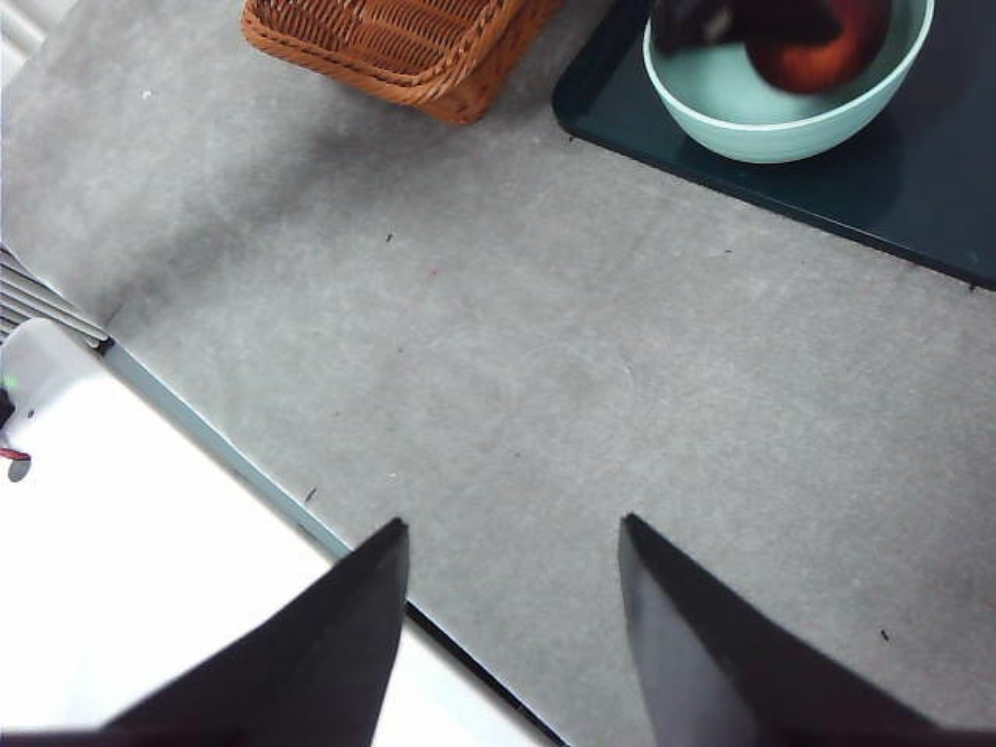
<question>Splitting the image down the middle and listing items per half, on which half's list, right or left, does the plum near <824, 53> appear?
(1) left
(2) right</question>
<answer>2</answer>
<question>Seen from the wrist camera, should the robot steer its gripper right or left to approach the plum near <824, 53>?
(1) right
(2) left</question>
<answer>1</answer>
